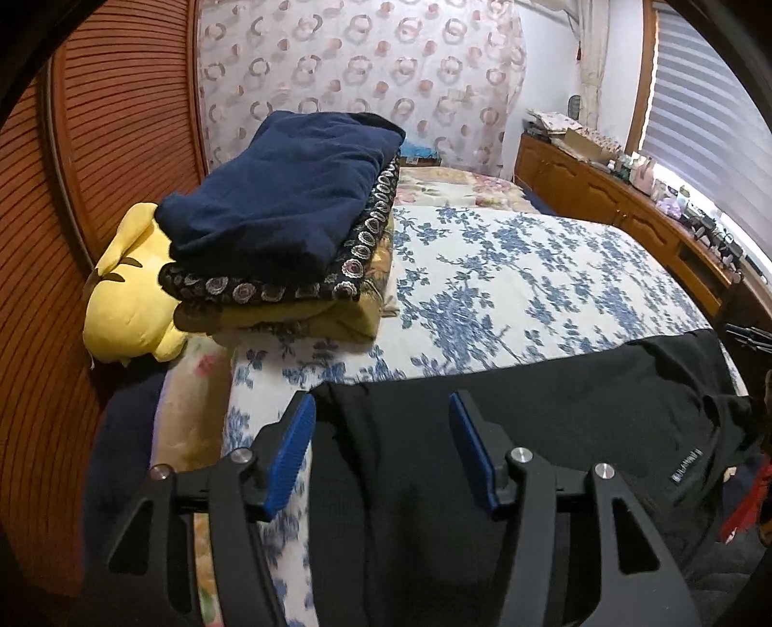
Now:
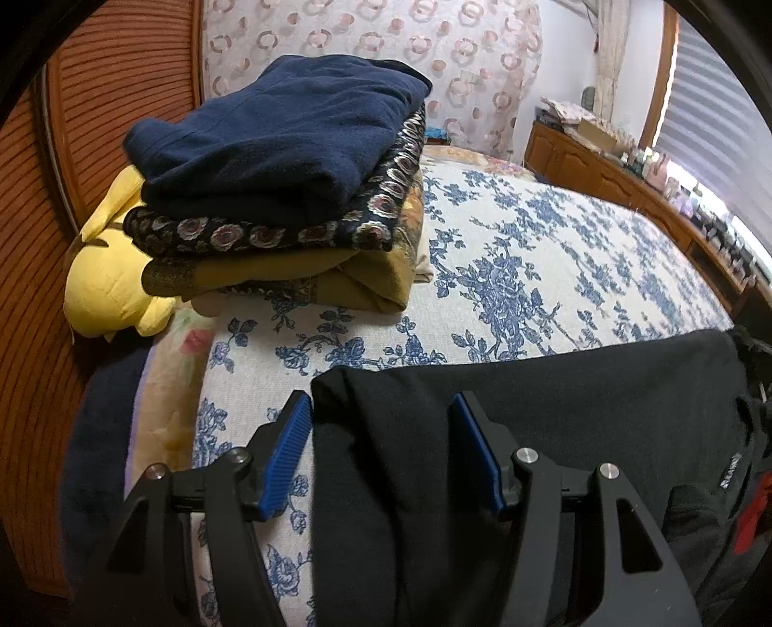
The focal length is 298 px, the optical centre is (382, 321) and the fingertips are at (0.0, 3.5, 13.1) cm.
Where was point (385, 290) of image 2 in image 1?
[359, 326]
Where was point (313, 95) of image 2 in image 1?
[301, 162]
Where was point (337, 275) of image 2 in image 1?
[324, 316]
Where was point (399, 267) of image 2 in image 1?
[368, 310]
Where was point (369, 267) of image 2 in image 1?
[346, 311]
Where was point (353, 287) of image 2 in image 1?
[337, 325]
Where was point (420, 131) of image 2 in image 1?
[392, 183]
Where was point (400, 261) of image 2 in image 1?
[368, 305]
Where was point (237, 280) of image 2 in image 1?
[252, 322]
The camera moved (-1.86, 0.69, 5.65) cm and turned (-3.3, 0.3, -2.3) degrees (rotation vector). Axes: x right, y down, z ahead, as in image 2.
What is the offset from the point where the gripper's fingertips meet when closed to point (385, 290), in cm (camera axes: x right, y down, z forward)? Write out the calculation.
Same point in image 1: (359, 326)
Lens distortion: small
Corrected for the turn = (359, 326) rotated by (3.3, -0.3, 2.3) degrees = (358, 308)
Shift in x = 358 − 385 = -27 px
Pixels from centre = 358 − 382 = -24 px
Depth = (focal length × move right − pixels from centre × move ahead) / shift = (298 × (-1.86) − (-24) × 5.65) / (-27) = (-554.28 − (-135.6)) / (-27) = -418.68 / (-27) = 15.5 cm
Right of the camera = (x − centre x) × depth / focal length = (385 − 382) × 15.5 / 298 = 0.2 cm
Down from the camera = (y − centre y) × depth / focal length = (290 − 321) × 15.5 / 298 = -1.6 cm
From the fingertips = (right, down, depth) − fingertips = (0.2, -1.6, 15.5) − (0.0, 3.5, 13.1) = (0.2, -5.1, 2.4) cm
Is that point where the fingertips would close? no
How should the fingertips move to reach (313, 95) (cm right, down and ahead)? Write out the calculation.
Same point in image 1: (301, 162)
Lens distortion: too large to triangulate
Depth by eye ≈ 15.7 cm
Right of the camera ≈ -4.8 cm
Down from the camera ≈ -15.6 cm
From the fingertips = (right, down, depth) − fingertips = (-4.8, -15.6, 15.7) − (0.0, 3.5, 13.1) = (-4.8, -19.1, 2.6) cm
Is that point where the fingertips would close? no
